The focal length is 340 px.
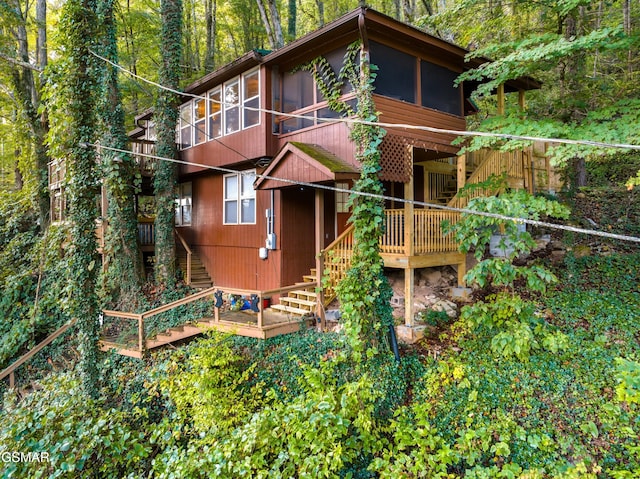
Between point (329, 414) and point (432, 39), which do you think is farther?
point (432, 39)

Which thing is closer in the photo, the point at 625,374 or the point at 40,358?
the point at 625,374

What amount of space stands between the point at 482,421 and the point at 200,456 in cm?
421

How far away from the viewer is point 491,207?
19.0 feet

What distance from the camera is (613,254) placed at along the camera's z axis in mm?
7723

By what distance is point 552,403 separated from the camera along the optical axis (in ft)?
16.4

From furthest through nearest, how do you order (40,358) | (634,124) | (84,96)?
(40,358) → (84,96) → (634,124)

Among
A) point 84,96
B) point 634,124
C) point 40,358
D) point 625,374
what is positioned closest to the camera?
point 625,374

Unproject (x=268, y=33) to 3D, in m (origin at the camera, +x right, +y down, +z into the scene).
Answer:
(-2.60, -10.42, 17.12)

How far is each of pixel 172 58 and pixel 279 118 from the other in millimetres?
4579

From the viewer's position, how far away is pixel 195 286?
11023 mm

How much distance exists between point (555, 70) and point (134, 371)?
1572cm

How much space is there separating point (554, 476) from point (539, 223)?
3525 millimetres

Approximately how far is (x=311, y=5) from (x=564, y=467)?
27908 millimetres

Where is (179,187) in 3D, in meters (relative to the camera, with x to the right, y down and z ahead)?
(-5.46, -2.02, 13.16)

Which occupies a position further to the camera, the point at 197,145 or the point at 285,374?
the point at 197,145

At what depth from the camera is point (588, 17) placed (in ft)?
30.7

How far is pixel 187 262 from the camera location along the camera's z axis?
36.3 ft

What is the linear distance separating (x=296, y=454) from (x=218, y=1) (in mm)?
25360

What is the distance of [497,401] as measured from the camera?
17.1ft

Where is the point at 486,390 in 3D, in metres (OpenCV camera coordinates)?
(2.64, 2.40, 5.38)

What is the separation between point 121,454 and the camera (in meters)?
5.53

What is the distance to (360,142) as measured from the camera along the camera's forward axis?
21.6ft
